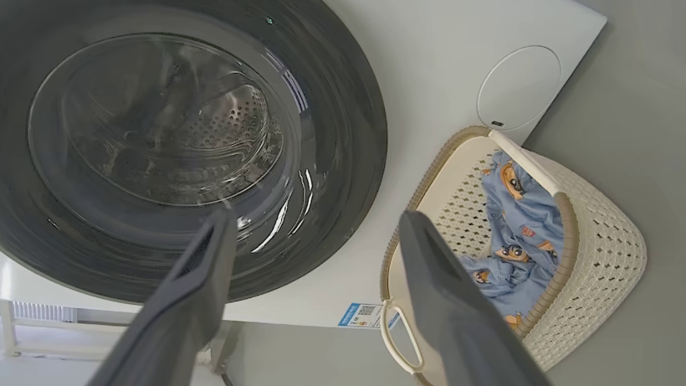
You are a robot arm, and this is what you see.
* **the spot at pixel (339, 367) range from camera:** 99.3 cm
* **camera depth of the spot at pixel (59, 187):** 45.5 cm
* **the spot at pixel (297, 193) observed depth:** 50.6 cm
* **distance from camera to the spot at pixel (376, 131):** 44.7 cm
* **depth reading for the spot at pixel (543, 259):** 46.1 cm
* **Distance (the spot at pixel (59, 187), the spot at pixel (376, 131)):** 37.1 cm
